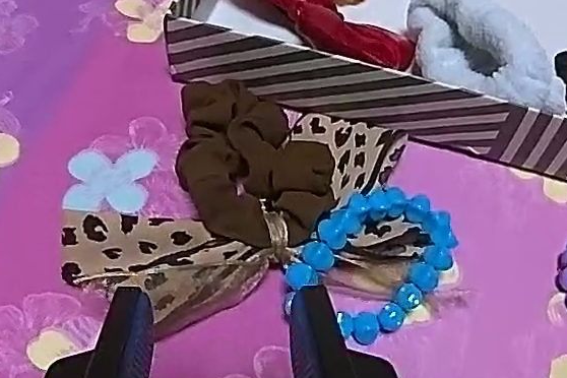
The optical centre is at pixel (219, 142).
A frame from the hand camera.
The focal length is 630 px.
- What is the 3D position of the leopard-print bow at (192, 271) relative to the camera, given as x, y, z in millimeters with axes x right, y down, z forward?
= (-11, 42, 205)
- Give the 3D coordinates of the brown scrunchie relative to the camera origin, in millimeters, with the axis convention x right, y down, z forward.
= (5, 6, 233)
